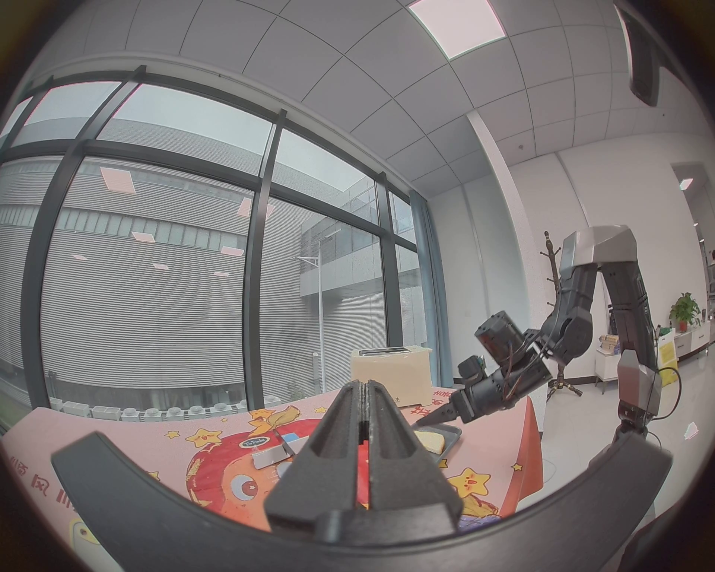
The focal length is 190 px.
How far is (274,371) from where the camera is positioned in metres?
1.143

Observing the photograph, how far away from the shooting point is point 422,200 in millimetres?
2666

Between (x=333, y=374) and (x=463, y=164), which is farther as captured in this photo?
(x=463, y=164)

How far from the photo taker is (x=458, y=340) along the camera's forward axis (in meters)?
2.320

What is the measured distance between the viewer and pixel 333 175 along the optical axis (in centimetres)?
184.3

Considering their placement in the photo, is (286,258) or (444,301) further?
(444,301)

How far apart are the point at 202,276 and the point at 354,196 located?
166.9 cm

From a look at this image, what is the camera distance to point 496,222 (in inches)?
84.40

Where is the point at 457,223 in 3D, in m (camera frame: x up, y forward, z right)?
(0.899, 2.507, 1.442)

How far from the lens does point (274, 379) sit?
1130 millimetres

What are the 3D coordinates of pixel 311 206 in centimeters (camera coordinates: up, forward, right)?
(66.6, 152.7, -36.7)

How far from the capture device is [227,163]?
1128mm

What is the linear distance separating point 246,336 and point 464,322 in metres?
2.408

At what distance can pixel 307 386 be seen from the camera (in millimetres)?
1293

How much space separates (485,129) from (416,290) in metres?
2.024

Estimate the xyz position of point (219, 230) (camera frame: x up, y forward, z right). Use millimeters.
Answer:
(367, 1080, -887)

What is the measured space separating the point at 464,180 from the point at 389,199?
126.5 cm

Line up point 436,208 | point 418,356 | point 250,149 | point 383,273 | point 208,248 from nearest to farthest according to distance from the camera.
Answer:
point 418,356, point 208,248, point 250,149, point 383,273, point 436,208

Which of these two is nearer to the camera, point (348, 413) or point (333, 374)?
point (348, 413)

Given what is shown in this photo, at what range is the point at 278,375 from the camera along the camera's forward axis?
3.787 feet

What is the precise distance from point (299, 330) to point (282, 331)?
0.131 m

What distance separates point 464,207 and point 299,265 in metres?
2.432

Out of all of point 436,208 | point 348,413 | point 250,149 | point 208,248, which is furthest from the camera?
point 436,208
